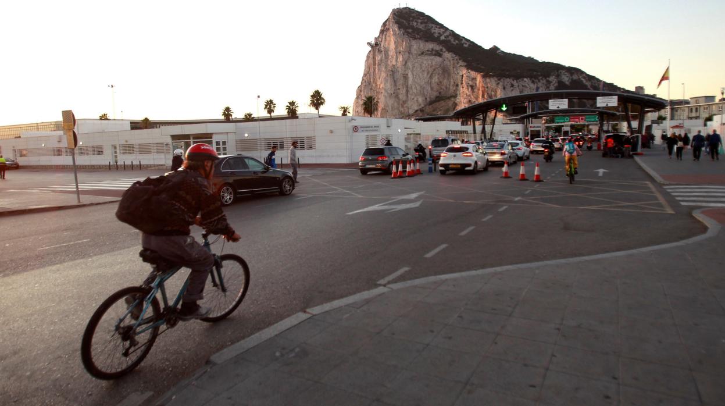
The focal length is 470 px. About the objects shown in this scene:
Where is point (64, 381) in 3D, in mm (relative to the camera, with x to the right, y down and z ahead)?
(-2266, 1356, 3566)

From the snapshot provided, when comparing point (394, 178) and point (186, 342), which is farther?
point (394, 178)

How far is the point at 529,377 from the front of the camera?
3.22 m

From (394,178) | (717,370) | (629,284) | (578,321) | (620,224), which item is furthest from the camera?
(394,178)

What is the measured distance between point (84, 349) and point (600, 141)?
72187 mm

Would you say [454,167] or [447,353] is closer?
[447,353]

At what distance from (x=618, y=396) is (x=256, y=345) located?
106 inches

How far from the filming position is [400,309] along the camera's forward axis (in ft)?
15.1

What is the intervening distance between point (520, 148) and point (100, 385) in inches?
1377

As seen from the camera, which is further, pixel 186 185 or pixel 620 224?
pixel 620 224

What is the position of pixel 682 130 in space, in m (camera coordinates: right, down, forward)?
(41.96, -9.48, 61.38)

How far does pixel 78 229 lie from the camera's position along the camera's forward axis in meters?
10.7

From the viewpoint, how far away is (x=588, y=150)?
185ft

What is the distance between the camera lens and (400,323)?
4266 millimetres

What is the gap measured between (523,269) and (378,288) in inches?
78.5

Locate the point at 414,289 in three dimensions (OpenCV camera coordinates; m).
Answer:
(0.59, 0.97, 5.25)

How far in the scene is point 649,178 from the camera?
68.1 ft

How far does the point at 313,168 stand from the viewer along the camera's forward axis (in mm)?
37688

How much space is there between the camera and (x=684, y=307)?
14.8 feet

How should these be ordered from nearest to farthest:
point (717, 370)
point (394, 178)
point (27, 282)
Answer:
point (717, 370), point (27, 282), point (394, 178)

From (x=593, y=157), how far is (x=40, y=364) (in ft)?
144

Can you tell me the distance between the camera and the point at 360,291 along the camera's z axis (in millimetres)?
5535

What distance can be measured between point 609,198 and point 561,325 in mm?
12013
